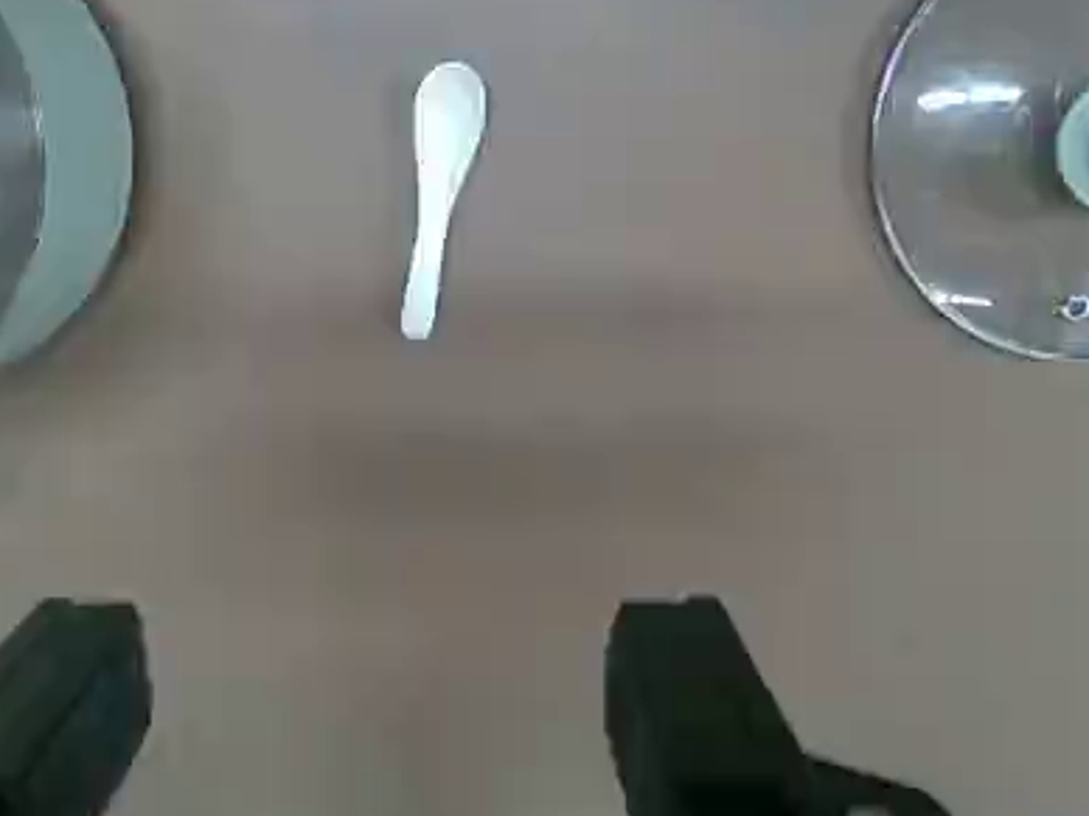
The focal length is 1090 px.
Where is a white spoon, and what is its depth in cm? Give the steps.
Location: (450, 102)
Edges: (437, 311), (453, 62)
Size in the image = √((453 − 437)² + (311 − 62)²) = 250 px
Real size ≈ 13.2 cm
Distance from the camera = focal length × real size / size in the image = 1090 × 13.2 / 250 = 57.6 cm
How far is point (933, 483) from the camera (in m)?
0.601
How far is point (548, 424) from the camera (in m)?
0.597
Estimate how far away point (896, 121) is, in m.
0.558
